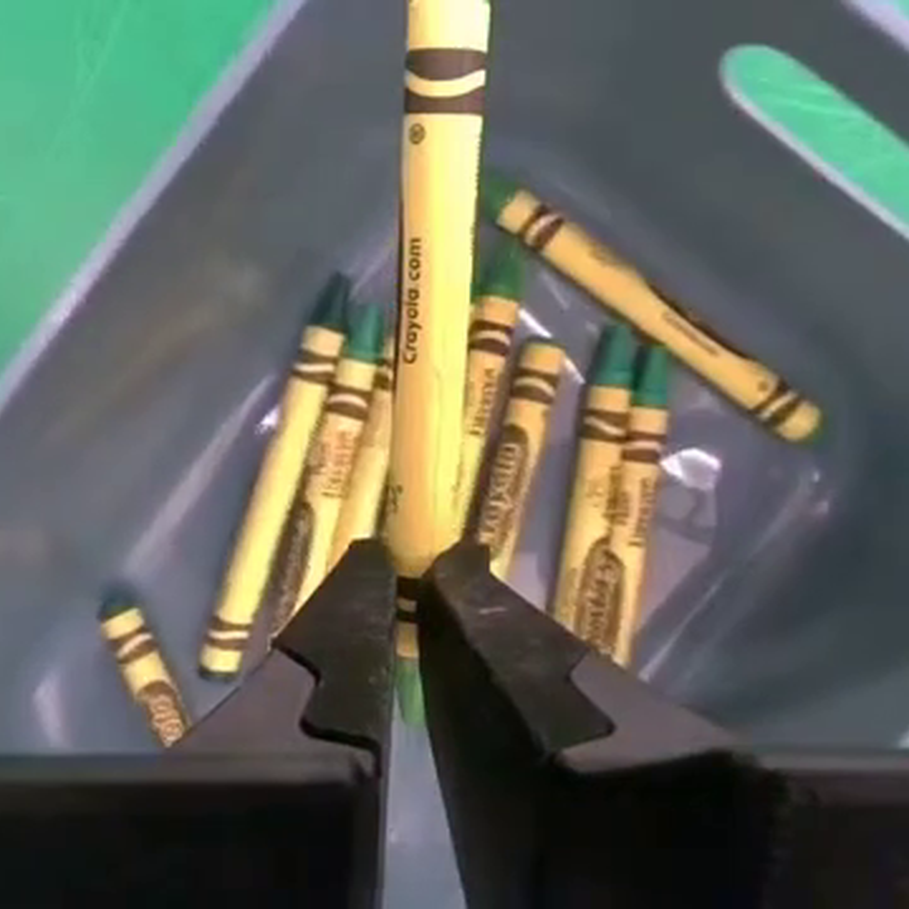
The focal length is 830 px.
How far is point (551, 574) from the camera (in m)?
0.169
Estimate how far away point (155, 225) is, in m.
0.105
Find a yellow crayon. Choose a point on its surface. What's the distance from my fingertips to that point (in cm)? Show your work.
Where the fingertips would meet: at (419, 590), depth ≈ 10.9 cm
Yellow crayon: at (324, 332), depth ≈ 16.5 cm
Forward = object depth - fingertip depth = 16.5 - 10.9 = 5.6 cm
Right of the fingertips ≈ -1.4 cm
Down from the fingertips ≈ -4.2 cm
Distance = √(forward² + right² + down²) = √(5.6² + (-1.4)² + (-4.2)²) = 7.1 cm
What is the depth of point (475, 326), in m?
0.164
